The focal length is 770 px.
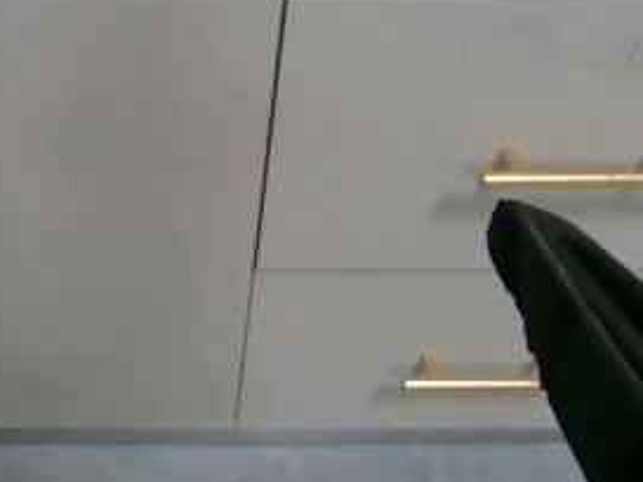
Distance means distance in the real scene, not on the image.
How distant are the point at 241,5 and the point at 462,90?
5.59 inches

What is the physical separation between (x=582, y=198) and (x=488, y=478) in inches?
13.62

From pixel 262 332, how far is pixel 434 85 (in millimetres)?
246

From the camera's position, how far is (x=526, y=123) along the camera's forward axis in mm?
500

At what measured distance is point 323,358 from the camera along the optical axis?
2.150ft

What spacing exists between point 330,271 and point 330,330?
0.070 metres

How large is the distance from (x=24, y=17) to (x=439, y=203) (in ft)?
0.953

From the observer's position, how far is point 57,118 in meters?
0.438

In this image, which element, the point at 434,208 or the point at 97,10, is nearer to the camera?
the point at 97,10

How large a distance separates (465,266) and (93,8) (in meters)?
0.327

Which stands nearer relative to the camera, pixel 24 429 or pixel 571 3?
pixel 571 3

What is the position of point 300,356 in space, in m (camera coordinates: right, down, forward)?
(-0.020, 0.095, 0.648)

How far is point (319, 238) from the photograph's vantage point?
546mm

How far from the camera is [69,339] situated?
0.600 meters

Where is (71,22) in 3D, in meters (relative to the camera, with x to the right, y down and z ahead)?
(-0.132, -0.117, 0.395)

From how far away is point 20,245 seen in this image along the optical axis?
20.13 inches

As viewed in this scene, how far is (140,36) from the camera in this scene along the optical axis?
40.8 centimetres

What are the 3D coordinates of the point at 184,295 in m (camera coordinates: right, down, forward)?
(-0.102, 0.041, 0.572)

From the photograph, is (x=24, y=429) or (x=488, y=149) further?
(x=24, y=429)

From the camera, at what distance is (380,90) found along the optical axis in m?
0.463

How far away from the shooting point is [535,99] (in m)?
0.489
